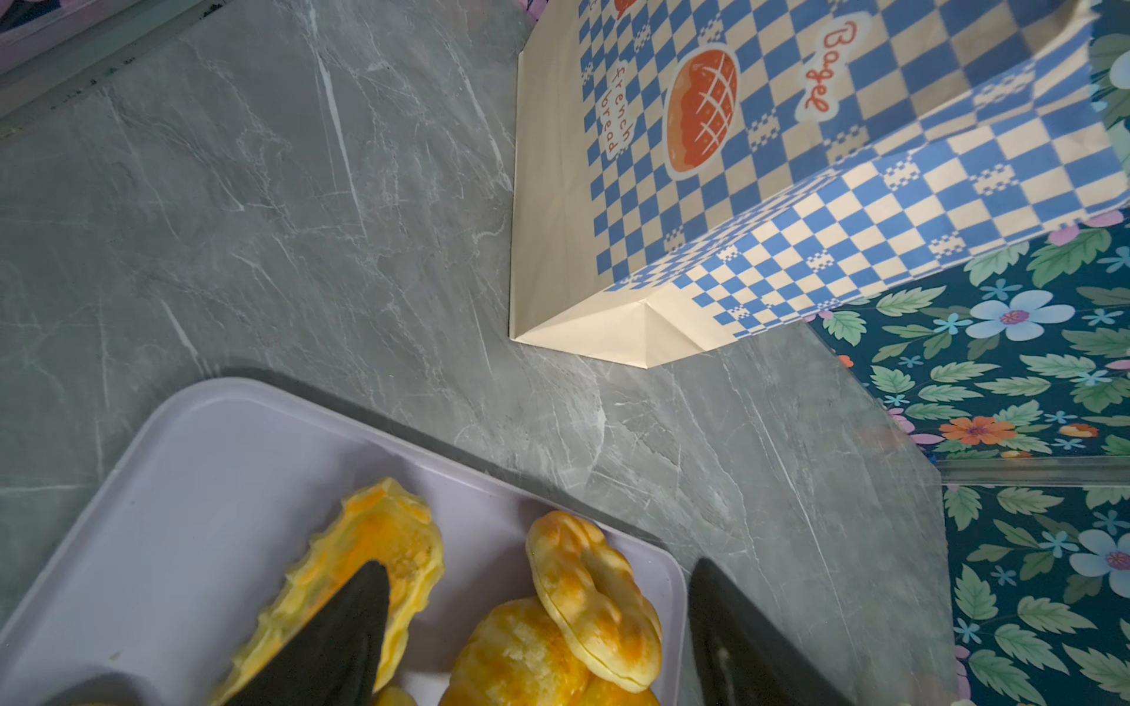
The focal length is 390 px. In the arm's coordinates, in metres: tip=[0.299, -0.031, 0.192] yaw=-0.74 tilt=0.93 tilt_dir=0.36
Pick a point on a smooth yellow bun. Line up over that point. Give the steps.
Smooth yellow bun: at (594, 601)
Going straight down, the gripper lands at: (405, 542)
Error right in the picture ≈ 0.096 m
Error up in the picture ≈ -0.031 m
Picture right, in the arm's axes = (cos(yaw), sin(yaw)) = (cos(-0.74), sin(-0.74)) = (0.738, -0.674)
Picture up, in the arm's axes = (-sin(yaw), cos(yaw)) = (0.674, 0.738)
Move = error right × picture right + error up × picture up = 0.096 × (0.738, -0.674) + (-0.031) × (0.674, 0.738) = (0.050, -0.088) m
Goal = tip + move = (0.299, -0.031) + (0.050, -0.088) = (0.349, -0.119) m
Length of the move = √(0.050² + (-0.088)²) = 0.101 m
Lined up already (within 0.02 m)? 0.101 ≥ 0.02, so no
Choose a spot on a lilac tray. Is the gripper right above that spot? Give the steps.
Lilac tray: at (233, 476)
Going straight down, the gripper lands at: (405, 542)
Error right in the picture ≈ -0.079 m
Error up in the picture ≈ 0.031 m
Picture right, in the arm's axes = (cos(yaw), sin(yaw)) = (cos(-0.74), sin(-0.74)) = (0.738, -0.674)
Picture up, in the arm's axes = (-sin(yaw), cos(yaw)) = (0.674, 0.738)
Move = error right × picture right + error up × picture up = -0.079 × (0.738, -0.674) + 0.031 × (0.674, 0.738) = (-0.037, 0.076) m
Goal = tip + move = (0.299, -0.031) + (-0.037, 0.076) = (0.262, 0.045) m
Length of the move = √((-0.037)² + 0.076²) = 0.085 m
Lined up (within 0.02 m)? 0.085 ≥ 0.02, so no
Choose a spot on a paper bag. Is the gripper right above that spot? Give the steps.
Paper bag: at (767, 157)
Going straight down, the gripper lands at: (405, 542)
Error right in the picture ≈ 0.088 m
Error up in the picture ≈ 0.139 m
Picture right, in the arm's axes = (cos(yaw), sin(yaw)) = (cos(-0.74), sin(-0.74)) = (0.738, -0.674)
Picture up, in the arm's axes = (-sin(yaw), cos(yaw)) = (0.674, 0.738)
Move = error right × picture right + error up × picture up = 0.088 × (0.738, -0.674) + 0.139 × (0.674, 0.738) = (0.159, 0.043) m
Goal = tip + move = (0.299, -0.031) + (0.159, 0.043) = (0.458, 0.012) m
Length of the move = √(0.159² + 0.043²) = 0.165 m
Lined up (within 0.02 m)? 0.165 ≥ 0.02, so no
